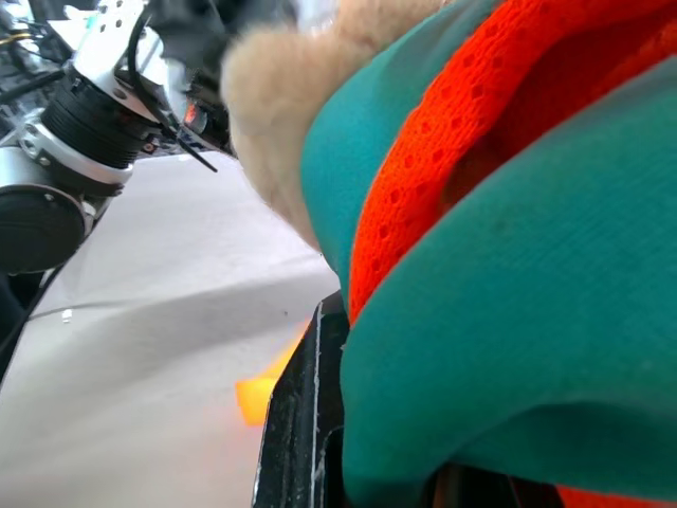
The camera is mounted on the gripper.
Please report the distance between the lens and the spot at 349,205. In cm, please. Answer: 6.3 cm
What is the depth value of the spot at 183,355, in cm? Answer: 31.6 cm
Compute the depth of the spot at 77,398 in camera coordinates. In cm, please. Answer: 28.2 cm
